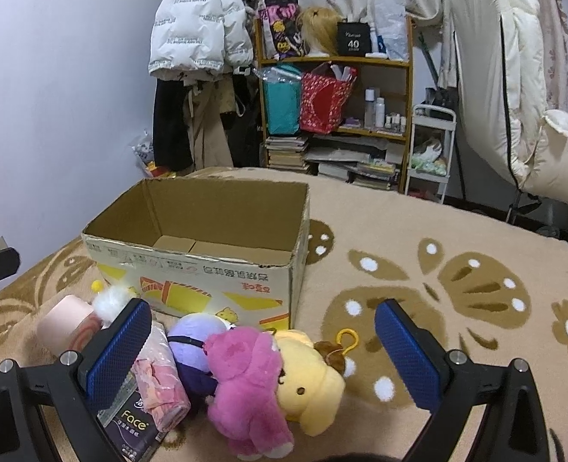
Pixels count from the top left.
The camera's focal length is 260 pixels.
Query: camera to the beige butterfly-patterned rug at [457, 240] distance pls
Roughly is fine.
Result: 395 mm.
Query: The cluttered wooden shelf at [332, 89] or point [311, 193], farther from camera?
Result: The cluttered wooden shelf at [332, 89].
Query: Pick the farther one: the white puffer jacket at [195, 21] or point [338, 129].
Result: Point [338, 129].
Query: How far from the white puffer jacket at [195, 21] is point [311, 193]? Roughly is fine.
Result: 830 mm.
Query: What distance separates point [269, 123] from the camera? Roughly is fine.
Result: 1154 mm.
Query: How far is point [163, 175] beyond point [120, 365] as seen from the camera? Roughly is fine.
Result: 1124 mm.
